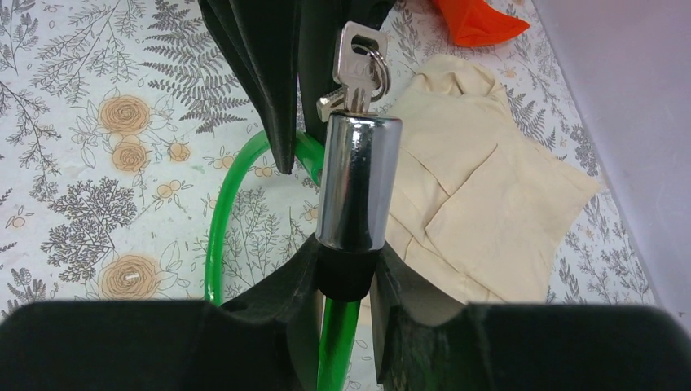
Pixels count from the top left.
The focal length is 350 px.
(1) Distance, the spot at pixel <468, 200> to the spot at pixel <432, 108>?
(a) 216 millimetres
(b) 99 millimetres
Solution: (b) 99 millimetres
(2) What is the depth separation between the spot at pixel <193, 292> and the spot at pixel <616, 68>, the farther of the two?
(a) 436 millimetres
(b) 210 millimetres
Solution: (b) 210 millimetres
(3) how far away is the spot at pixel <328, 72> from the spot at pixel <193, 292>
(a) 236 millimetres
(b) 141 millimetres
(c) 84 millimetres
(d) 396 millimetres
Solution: (a) 236 millimetres
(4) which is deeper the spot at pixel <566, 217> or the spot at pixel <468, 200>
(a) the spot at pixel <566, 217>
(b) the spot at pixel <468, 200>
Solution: (a) the spot at pixel <566, 217>
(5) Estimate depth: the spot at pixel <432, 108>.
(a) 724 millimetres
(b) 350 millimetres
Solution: (b) 350 millimetres
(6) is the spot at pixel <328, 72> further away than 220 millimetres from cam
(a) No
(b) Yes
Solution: (a) No
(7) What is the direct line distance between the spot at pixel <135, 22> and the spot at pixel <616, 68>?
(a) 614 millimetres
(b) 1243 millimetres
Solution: (a) 614 millimetres
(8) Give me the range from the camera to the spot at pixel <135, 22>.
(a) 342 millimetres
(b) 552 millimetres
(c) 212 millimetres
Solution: (a) 342 millimetres
